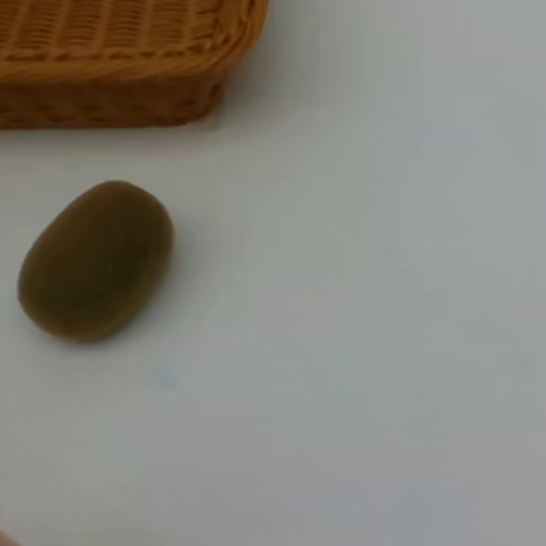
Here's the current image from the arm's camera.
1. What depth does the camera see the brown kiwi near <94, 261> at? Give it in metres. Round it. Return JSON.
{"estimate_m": 0.45}
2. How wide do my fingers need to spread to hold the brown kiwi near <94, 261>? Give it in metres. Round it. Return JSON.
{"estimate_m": 0.08}
